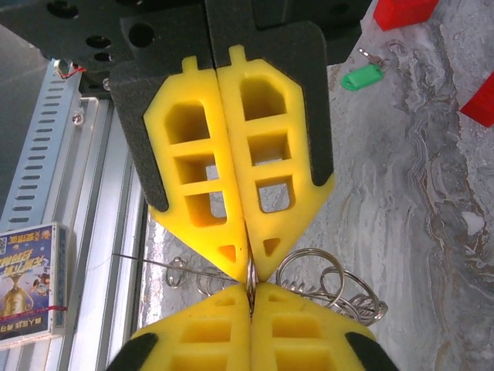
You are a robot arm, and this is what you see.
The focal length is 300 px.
Question: Were the photo reflected across its horizontal midline, where would the red block at (394,13) end up, left or right?
Answer: right

Question: If a hand at the photo's centre retreats from the red block at (394,13), does it go left or right?
Answer: left

Question: Starting at the middle of the photo, does the path to the green key at (367,75) head away from or towards the right border?
Answer: towards

